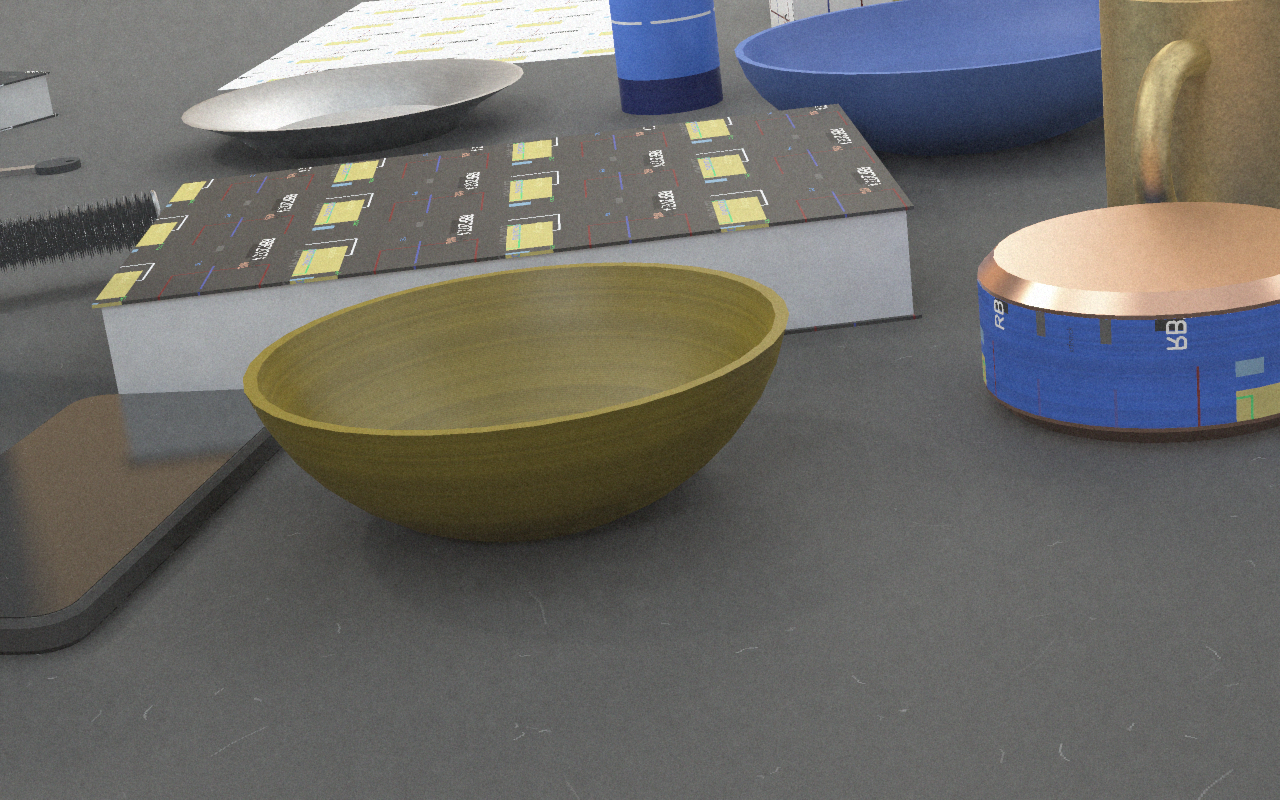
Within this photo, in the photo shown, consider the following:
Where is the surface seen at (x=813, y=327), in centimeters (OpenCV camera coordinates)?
(4.7, -2.0, 56.7)

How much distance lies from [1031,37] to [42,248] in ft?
1.293

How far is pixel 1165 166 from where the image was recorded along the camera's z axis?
0.527 metres

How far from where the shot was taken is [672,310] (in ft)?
1.648

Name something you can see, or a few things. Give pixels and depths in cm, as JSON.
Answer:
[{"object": "mug", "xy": [1211, 103], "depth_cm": 55.0}]

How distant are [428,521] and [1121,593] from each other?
0.141m

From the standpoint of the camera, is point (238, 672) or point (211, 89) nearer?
point (238, 672)

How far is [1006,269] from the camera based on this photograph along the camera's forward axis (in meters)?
0.478

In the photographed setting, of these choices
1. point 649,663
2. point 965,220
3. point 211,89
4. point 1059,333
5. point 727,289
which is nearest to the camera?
point 649,663

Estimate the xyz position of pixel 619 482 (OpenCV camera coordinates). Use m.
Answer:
(-0.004, 0.017, 0.423)

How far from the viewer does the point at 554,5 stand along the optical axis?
4.066 feet

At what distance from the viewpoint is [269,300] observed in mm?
559

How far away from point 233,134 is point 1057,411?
0.490 meters

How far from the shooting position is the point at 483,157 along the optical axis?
0.682 meters

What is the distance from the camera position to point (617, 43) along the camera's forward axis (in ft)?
2.906

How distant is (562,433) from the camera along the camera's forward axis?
407mm

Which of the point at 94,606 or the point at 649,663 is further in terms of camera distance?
the point at 94,606

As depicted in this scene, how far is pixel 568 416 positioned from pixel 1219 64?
23.5 cm
